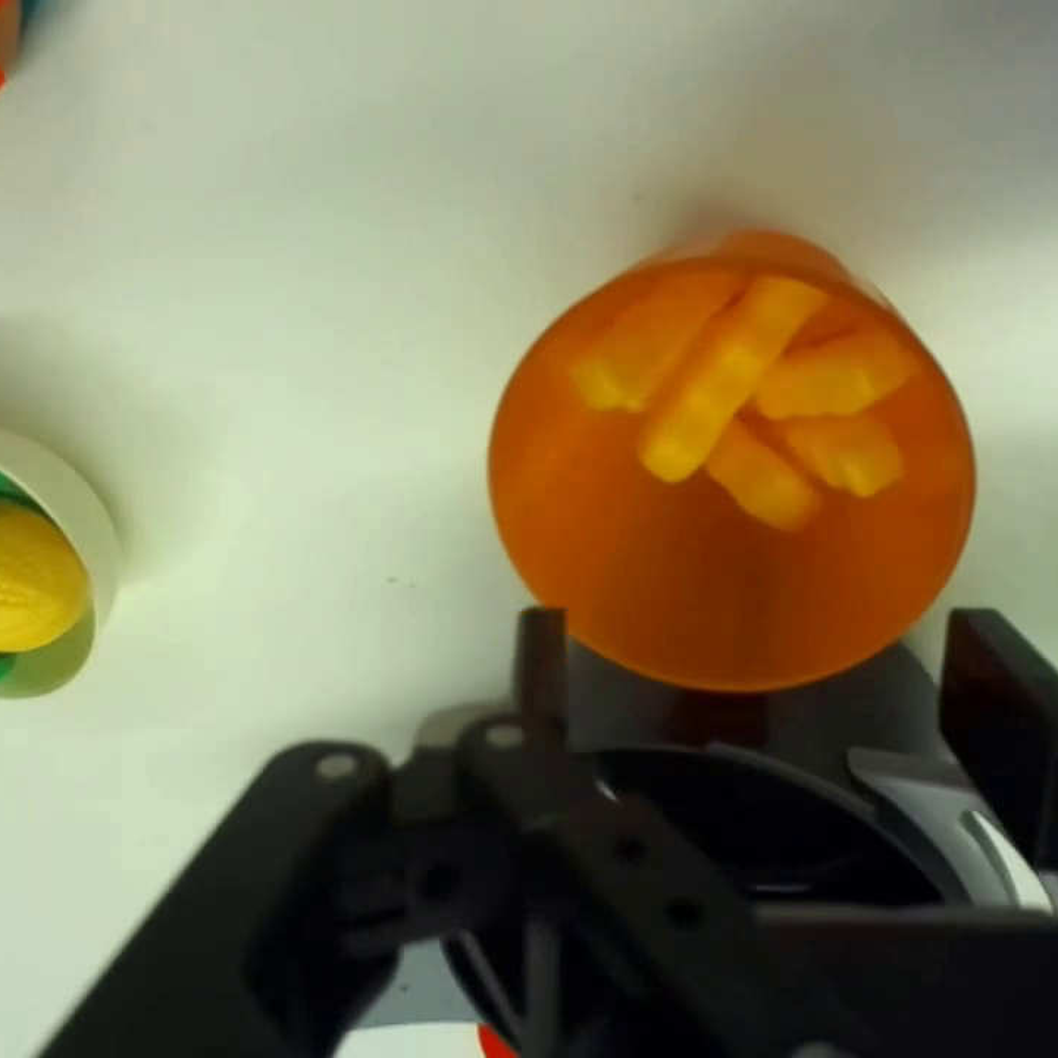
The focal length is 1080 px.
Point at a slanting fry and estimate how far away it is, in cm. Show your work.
Pixel: (744, 340)
Edge pixels: (692, 348), (753, 394)
Apparent size = √((753 - 692)² + (394 - 348)²) = 76 px
Actual size ≈ 1.5 cm
Distance = focal length · actual size / apparent size = 1080 · 1.5 / 76 = 21.3 cm
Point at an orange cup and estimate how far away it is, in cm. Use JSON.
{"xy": [731, 604], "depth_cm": 21.0}
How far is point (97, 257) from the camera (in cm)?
27.3
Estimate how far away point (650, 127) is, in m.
0.228
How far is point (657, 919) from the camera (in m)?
0.086
